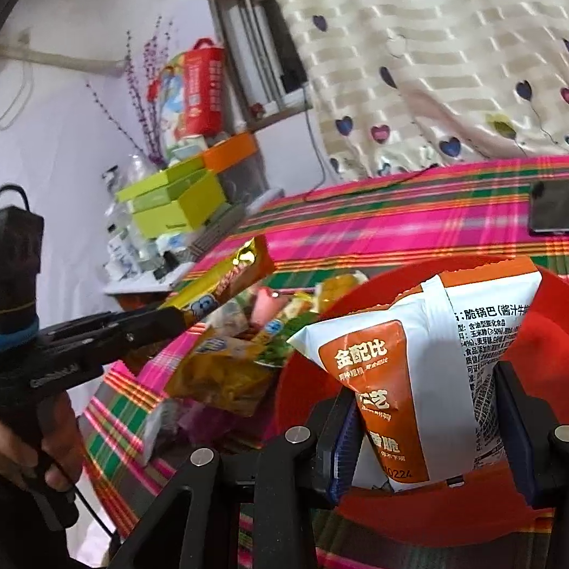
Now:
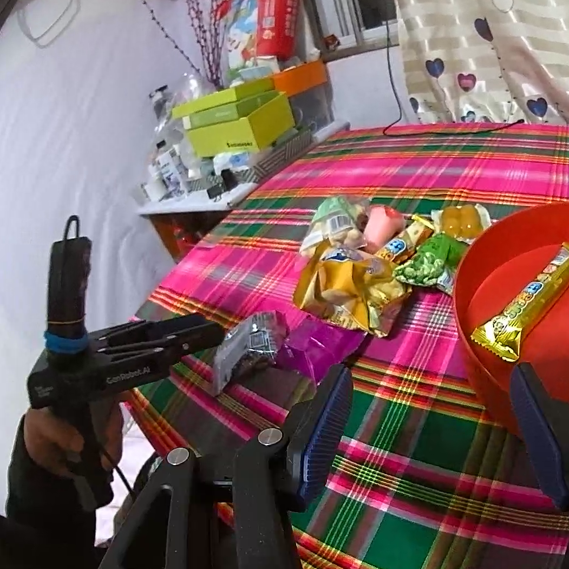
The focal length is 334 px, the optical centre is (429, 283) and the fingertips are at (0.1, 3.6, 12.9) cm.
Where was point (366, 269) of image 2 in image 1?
[227, 358]
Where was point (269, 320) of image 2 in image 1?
[173, 402]
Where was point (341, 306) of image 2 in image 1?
[212, 391]
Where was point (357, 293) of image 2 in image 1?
[220, 380]
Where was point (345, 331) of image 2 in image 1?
[222, 411]
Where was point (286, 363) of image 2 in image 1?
[185, 439]
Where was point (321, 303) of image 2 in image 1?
[192, 390]
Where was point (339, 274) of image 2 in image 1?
[200, 365]
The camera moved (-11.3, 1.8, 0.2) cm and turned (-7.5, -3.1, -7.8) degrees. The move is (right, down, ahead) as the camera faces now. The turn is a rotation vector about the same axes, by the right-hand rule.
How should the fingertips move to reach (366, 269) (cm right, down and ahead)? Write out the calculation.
Same point in image 1: (227, 358)
Lens distortion: too large to triangulate
Depth ≈ 24.8 cm
Right of the camera = (x - centre x) * depth / focal length = (366 - 429) * 24.8 / 334 = -4.7 cm
Down from the camera = (y - centre y) * depth / focal length = (269 - 283) * 24.8 / 334 = -1.0 cm
Offset = (right, down, depth) - fingertips = (-4.7, -1.0, 24.8) - (0.1, 3.6, 12.9) = (-4.8, -4.6, 11.9) cm
Would the fingertips close on that exact spot? no
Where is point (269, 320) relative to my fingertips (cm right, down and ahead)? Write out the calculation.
Same point in image 1: (173, 402)
Lens distortion: too large to triangulate
Depth ≈ 27.6 cm
Right of the camera ≈ -14.5 cm
Down from the camera ≈ 3.3 cm
Offset = (right, down, depth) - fingertips = (-14.5, 3.3, 27.6) - (0.1, 3.6, 12.9) = (-14.6, -0.3, 14.7) cm
Would the fingertips close on that exact spot? no
